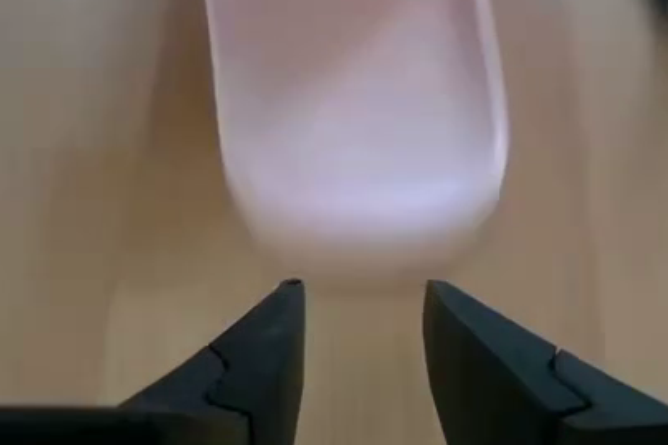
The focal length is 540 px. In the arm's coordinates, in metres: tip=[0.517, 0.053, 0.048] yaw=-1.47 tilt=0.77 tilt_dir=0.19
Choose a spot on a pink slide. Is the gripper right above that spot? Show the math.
Pink slide: pixel (359, 91)
Going straight down, the gripper lands at: (369, 346)
Gap right in the image ≈ 0.000 m
Gap up in the image ≈ 0.078 m
Image right, in the arm's axes = (cos(yaw), sin(yaw)) = (cos(-1.47), sin(-1.47)) = (0.101, -0.995)
Image up, in the arm's axes = (-sin(yaw), cos(yaw)) = (0.995, 0.101)
Move = gap right × image right + gap up × image up = 0.000 × (0.101, -0.995) + 0.078 × (0.995, 0.101) = (0.078, 0.008) m
New position = tip + move = (0.517, 0.053) + (0.078, 0.008) = (0.595, 0.061) m
Distance to move = √(0.078² + 0.008²) = 0.078 m
Lined up (within 0.02 m)? 0.078 ≥ 0.02, so no
